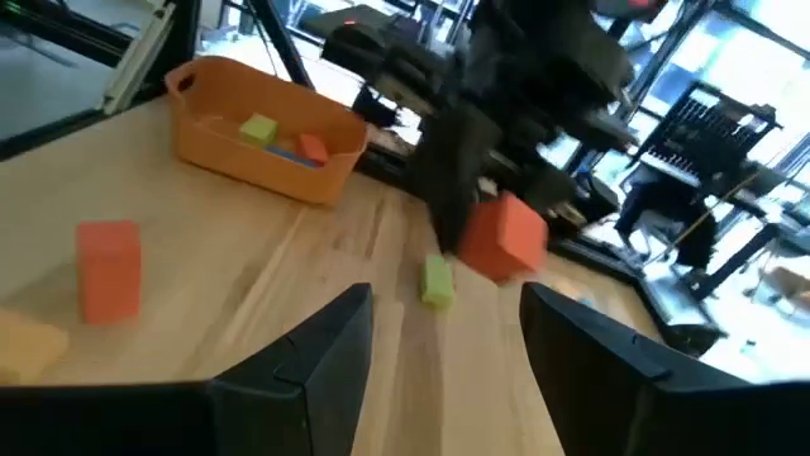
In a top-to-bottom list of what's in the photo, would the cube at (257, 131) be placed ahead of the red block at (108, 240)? yes
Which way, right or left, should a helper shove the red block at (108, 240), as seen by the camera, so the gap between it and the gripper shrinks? right
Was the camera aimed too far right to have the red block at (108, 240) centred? yes
